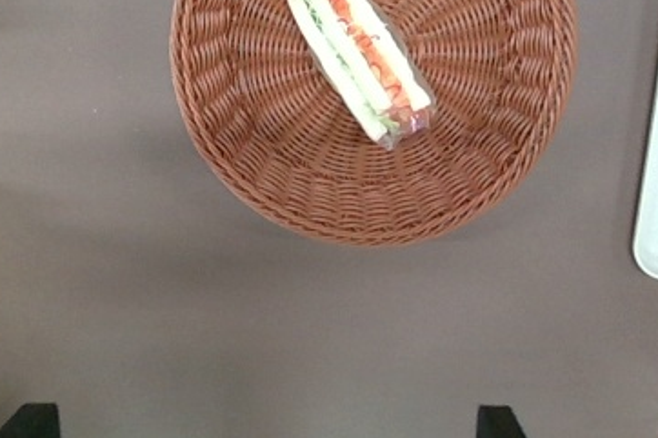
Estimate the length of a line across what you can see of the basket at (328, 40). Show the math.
Physical size ≈ 29.0 cm
Endpoints: (171, 40), (575, 40)
Size in pixels = 575 - 171 = 404 px
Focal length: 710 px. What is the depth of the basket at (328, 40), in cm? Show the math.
Distance from the camera = focal length · physical size / size in pixels = 710 · 29.0 / 404 = 51.0 cm
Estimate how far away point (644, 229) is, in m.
0.60
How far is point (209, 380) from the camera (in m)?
0.66
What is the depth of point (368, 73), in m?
0.46
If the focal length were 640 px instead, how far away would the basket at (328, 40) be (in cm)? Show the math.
Distance from the camera = focal length · physical size / size in pixels = 640 · 29.0 / 404 = 45.9 cm
